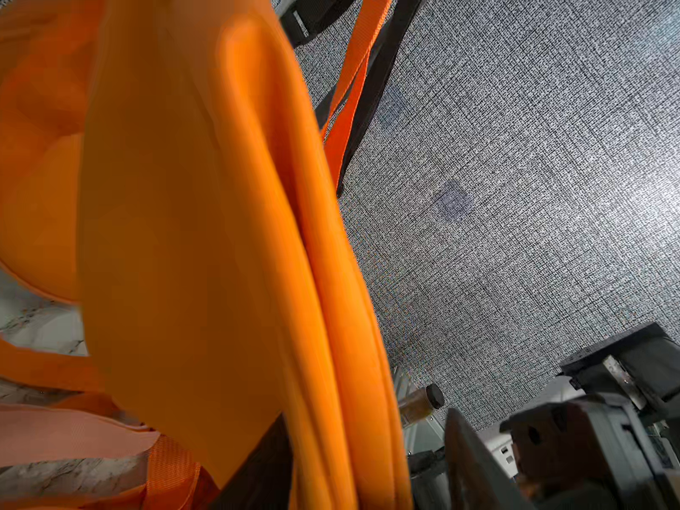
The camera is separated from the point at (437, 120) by 55.7 cm.
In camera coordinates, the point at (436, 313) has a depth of 64.2 cm.
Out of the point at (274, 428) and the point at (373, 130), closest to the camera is the point at (274, 428).
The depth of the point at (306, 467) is 6.7 cm.
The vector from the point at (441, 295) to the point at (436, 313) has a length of 4.4 cm.
